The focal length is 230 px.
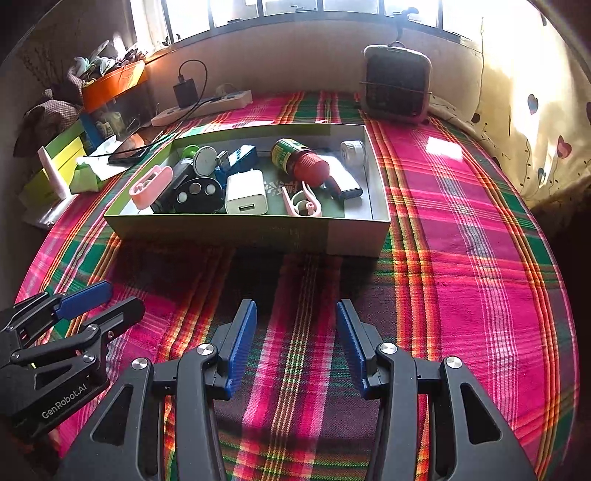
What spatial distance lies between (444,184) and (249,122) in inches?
12.01

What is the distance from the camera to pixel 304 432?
8.9cm

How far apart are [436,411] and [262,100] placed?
21.90 inches

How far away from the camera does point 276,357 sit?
117mm

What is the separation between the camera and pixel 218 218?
0.140 m

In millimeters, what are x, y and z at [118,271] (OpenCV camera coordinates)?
(-163, 21, 165)

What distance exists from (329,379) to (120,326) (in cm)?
12.9

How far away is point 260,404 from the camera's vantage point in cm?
10.1

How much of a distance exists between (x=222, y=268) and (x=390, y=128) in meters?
0.315

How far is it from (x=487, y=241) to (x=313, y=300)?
0.550 feet

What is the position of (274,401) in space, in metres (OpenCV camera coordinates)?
(-0.010, 0.082, 0.101)

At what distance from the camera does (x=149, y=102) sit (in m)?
0.508

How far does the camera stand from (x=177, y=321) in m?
0.134

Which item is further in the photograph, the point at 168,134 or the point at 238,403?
the point at 168,134

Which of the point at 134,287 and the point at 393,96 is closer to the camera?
the point at 134,287

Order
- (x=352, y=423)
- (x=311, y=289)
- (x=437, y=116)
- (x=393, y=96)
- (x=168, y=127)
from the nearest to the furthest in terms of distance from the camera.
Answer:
(x=352, y=423) → (x=311, y=289) → (x=393, y=96) → (x=437, y=116) → (x=168, y=127)

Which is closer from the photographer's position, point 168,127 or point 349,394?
point 349,394

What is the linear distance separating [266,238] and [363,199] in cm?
9.4

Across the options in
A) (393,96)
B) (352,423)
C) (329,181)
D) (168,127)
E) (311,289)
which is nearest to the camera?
(352,423)

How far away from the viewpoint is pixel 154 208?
0.188 meters

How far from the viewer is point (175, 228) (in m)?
0.156

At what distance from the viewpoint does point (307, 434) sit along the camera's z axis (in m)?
0.088

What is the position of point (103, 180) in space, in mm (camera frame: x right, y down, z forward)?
(-294, -104, 247)
